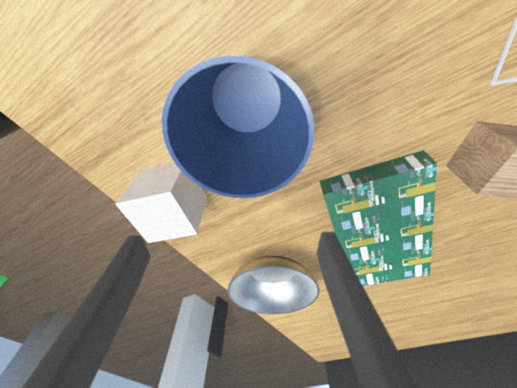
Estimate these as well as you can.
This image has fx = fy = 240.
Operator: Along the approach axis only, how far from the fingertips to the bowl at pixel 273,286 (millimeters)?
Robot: 136 mm.
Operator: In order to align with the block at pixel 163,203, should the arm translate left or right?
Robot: Left.
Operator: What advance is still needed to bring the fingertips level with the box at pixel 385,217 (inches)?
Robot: 4.4 in.
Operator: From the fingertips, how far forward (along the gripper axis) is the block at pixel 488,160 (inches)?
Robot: 3.9 in.
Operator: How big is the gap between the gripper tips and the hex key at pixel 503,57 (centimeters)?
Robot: 24.0 cm.
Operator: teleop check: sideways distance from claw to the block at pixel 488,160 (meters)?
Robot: 0.202 m right.
